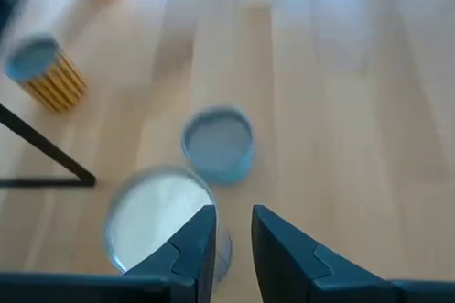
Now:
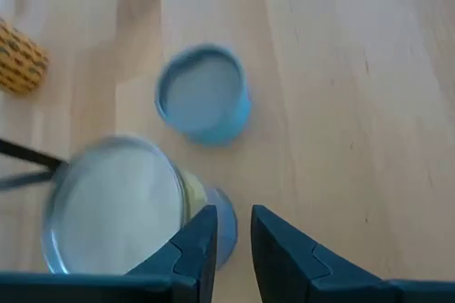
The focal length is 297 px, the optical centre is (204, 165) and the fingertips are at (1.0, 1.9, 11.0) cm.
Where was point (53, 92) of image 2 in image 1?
[86, 115]
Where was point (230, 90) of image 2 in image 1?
[240, 144]
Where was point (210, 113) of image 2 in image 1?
[223, 159]
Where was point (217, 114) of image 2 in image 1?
[229, 161]
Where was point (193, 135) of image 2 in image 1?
[208, 174]
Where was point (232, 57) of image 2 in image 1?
[246, 120]
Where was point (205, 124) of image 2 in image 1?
[219, 166]
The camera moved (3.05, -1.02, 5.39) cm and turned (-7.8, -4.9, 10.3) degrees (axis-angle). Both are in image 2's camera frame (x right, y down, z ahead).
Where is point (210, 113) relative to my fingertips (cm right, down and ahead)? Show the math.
In image 1: (223, 159)
Lens distortion: small
Without the rotation = (223, 159) rotated by (7.8, 4.9, -10.3) degrees = (244, 112)
Disparity in x = 244 - 210 = 34 px
Pixels from centre = 244 - 204 = 40 px
Depth = (focal length * move right - pixels from centre * move ahead) / disparity = (297 * 3.05 - 40 * 5.39) / 34 = (905.85 - 215.6) / 34 = 690.25 / 34 = 20.3 cm
Right of the camera = (x - centre x) * depth / focal length = (210 - 204) * 20.3 / 297 = 0.4 cm
Down from the camera = (y - centre y) * depth / focal length = (113 - 165) * 20.3 / 297 = -3.6 cm
From the fingertips = (right, down, depth) - fingertips = (0.4, -3.6, 20.3) - (1.0, 1.9, 11.0) = (-0.6, -5.5, 9.3) cm
Would closing now pinch that exact spot? no
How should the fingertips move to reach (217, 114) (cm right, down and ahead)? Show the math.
In image 1: (229, 161)
Lens distortion: small
Without the rotation = (229, 161) rotated by (7.8, 4.9, -10.3) degrees = (250, 113)
Disparity in x = 250 - 217 = 33 px
Pixels from centre = 250 - 204 = 46 px
Depth = (focal length * move right - pixels from centre * move ahead) / disparity = (297 * 3.05 - 46 * 5.39) / 33 = (905.85 - 247.94) / 33 = 657.91 / 33 = 19.9 cm
Right of the camera = (x - centre x) * depth / focal length = (217 - 204) * 19.9 / 297 = 0.9 cm
Down from the camera = (y - centre y) * depth / focal length = (114 - 165) * 19.9 / 297 = -3.4 cm
From the fingertips = (right, down, depth) - fingertips = (0.9, -3.4, 19.9) - (1.0, 1.9, 11.0) = (-0.1, -5.3, 8.9) cm
Would closing now pinch that exact spot? no
